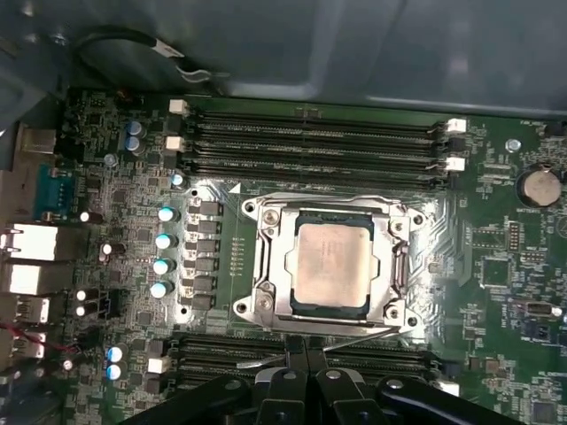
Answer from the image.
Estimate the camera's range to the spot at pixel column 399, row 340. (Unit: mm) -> The spot at pixel column 399, row 340 sits 191 millimeters from the camera.
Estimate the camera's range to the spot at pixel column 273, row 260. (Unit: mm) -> The spot at pixel column 273, row 260 sits 190 millimeters from the camera.
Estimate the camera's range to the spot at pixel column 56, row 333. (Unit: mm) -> The spot at pixel column 56, row 333 sits 188 millimeters from the camera.
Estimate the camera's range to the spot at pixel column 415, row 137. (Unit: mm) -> The spot at pixel column 415, row 137 sits 196 millimeters from the camera.
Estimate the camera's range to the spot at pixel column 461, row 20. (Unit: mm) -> The spot at pixel column 461, row 20 sits 124 millimeters from the camera.
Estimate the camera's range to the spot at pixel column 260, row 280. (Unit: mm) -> The spot at pixel column 260, row 280 sits 190 millimeters from the camera.
